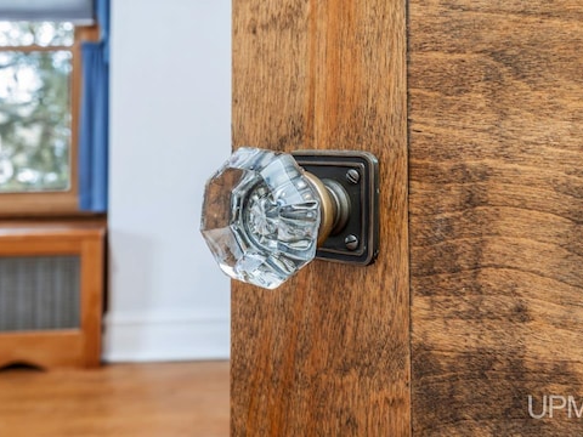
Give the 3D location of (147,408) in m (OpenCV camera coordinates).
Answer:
(-0.40, 0.53, 1.47)

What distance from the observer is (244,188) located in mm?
262

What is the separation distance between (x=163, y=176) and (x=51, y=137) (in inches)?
24.8

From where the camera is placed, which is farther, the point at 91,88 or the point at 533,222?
the point at 91,88

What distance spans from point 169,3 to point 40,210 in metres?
0.98

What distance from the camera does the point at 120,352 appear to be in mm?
1879

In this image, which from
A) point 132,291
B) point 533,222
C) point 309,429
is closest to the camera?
point 533,222

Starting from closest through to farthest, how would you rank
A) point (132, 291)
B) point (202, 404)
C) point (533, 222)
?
point (533, 222) → point (202, 404) → point (132, 291)

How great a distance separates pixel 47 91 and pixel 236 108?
85.0 inches

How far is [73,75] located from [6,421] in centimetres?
138

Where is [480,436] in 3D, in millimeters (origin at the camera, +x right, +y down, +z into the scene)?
(89, 103, 244)

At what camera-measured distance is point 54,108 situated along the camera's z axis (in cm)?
220

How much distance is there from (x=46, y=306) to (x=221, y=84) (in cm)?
99

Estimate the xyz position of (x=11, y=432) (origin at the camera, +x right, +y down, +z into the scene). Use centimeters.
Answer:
(-69, 53, 132)

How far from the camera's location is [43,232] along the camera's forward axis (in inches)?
71.7

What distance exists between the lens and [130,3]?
6.21ft

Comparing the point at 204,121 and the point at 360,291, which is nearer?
the point at 360,291

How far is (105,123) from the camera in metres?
2.06

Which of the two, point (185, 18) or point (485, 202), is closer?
point (485, 202)

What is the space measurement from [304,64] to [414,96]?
69 mm

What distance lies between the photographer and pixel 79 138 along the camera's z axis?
2.12 metres

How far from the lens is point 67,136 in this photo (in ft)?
7.27

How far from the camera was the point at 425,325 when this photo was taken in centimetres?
25
